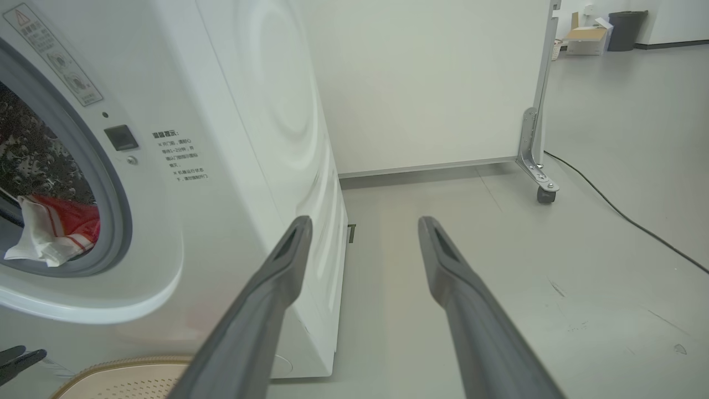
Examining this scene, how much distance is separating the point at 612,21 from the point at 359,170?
2526 millimetres

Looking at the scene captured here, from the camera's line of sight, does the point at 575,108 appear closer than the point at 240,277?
No

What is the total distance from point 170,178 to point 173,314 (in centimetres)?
20.5

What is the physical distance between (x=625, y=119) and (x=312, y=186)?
4.246ft

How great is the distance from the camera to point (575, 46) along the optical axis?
2.019 m

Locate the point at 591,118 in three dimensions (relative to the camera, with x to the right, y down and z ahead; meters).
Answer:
(0.958, -0.323, 1.063)

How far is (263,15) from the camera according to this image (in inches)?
11.69

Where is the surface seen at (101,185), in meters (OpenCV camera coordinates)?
(-0.226, -0.012, 0.237)

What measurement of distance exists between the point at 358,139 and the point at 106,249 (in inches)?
24.65

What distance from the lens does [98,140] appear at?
0.707 feet

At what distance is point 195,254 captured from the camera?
262mm

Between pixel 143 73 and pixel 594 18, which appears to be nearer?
pixel 143 73

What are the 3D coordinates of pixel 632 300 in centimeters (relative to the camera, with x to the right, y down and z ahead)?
(48.4, 17.7, 44.9)

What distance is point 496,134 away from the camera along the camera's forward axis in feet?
2.520

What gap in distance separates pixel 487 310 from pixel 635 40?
3.072 meters

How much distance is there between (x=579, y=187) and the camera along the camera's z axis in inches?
28.69

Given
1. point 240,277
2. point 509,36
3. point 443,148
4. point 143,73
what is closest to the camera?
point 143,73

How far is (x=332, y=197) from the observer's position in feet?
1.914

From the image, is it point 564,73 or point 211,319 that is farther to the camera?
point 564,73

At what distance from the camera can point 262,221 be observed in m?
0.253

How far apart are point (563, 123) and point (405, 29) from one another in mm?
848

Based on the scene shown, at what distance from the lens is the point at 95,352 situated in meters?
0.395

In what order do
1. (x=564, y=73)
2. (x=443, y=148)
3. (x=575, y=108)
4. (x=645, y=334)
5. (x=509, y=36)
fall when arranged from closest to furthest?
(x=645, y=334) → (x=509, y=36) → (x=443, y=148) → (x=575, y=108) → (x=564, y=73)
